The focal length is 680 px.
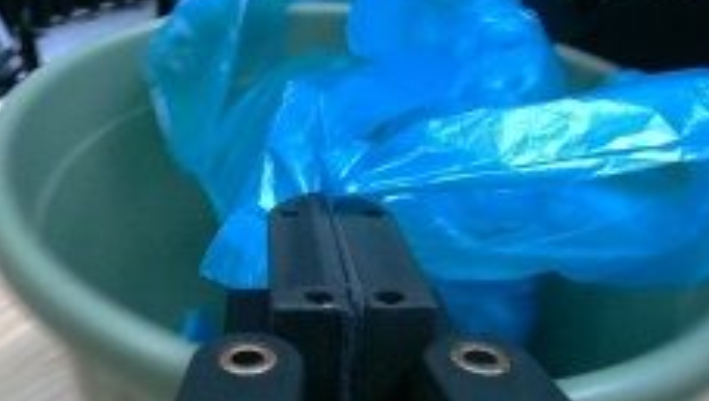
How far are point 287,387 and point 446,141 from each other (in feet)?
0.273

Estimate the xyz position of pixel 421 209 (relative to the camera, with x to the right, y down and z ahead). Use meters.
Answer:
(0.012, 0.002, 0.133)

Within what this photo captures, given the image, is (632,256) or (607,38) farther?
(607,38)

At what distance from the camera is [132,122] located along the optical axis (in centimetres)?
25.1

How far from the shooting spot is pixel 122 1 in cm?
254.8

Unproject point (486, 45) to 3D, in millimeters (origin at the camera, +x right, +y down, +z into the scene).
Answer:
(32, -38, 175)

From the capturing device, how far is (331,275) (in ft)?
0.282

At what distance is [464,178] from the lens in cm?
13.4

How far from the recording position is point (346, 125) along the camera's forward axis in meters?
0.150

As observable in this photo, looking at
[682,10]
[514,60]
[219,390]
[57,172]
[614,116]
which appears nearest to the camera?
[219,390]

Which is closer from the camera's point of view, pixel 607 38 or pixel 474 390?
pixel 474 390

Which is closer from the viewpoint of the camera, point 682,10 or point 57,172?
point 57,172

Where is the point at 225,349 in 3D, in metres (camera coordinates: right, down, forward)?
(-0.014, 0.016, 0.072)

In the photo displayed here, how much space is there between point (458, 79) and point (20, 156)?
4.80 inches

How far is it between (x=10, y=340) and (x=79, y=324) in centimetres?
28.8

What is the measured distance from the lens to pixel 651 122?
0.143m

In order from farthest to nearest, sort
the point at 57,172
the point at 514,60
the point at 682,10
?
the point at 682,10, the point at 57,172, the point at 514,60

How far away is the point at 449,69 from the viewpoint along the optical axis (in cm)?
16.8

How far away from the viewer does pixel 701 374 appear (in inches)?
5.36

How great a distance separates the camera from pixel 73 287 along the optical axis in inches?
5.11

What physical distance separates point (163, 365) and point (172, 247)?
0.554 ft

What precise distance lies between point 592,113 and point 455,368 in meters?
0.088

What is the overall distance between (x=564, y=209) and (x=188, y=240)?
18.9 centimetres
